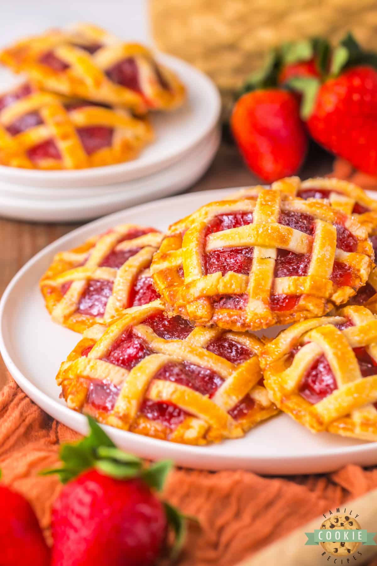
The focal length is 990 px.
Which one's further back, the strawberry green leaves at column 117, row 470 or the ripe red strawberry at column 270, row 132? ripe red strawberry
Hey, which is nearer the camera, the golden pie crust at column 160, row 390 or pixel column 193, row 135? golden pie crust at column 160, row 390
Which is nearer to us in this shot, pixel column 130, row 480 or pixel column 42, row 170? pixel column 130, row 480
